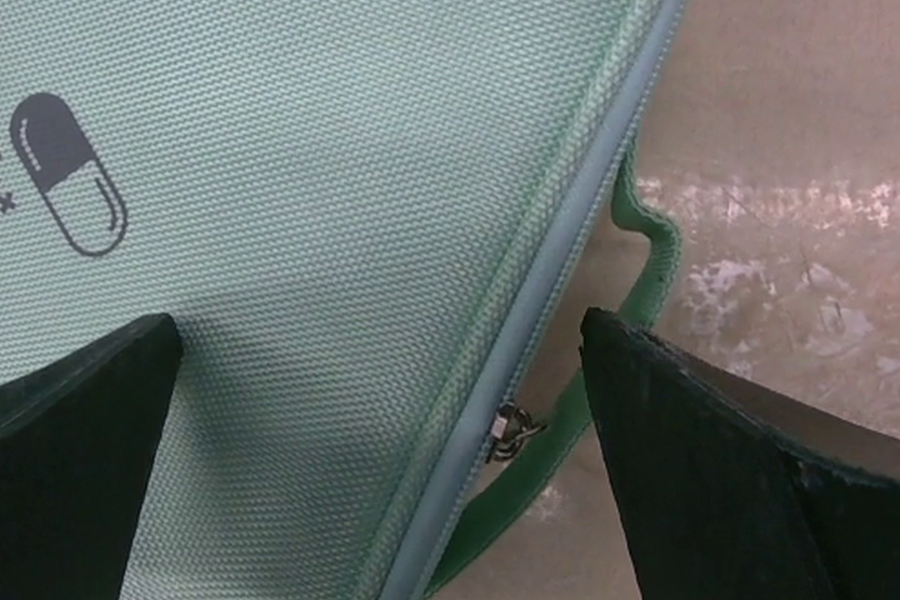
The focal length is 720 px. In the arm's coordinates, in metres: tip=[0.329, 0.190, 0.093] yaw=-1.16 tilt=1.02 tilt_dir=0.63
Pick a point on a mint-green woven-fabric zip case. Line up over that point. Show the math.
Mint-green woven-fabric zip case: at (348, 39)
Where the gripper would land: (373, 328)
Offset right in the picture: about 0.002 m
Offset up in the picture: about 0.055 m
Picture right, in the arm's axes = (cos(yaw), sin(yaw)) = (cos(-1.16), sin(-1.16)) = (0.399, -0.917)
Picture up, in the arm's axes = (-sin(yaw), cos(yaw)) = (0.917, 0.399)
Move = offset right * picture right + offset up * picture up = 0.002 * (0.399, -0.917) + 0.055 * (0.917, 0.399) = (0.051, 0.020) m
Target = tip + move = (0.329, 0.190) + (0.051, 0.020) = (0.380, 0.210) m
Distance to move = sqrt(0.051^2 + 0.020^2) = 0.055 m
Lined up already (within 0.02 m)? 0.055 >= 0.02, so no
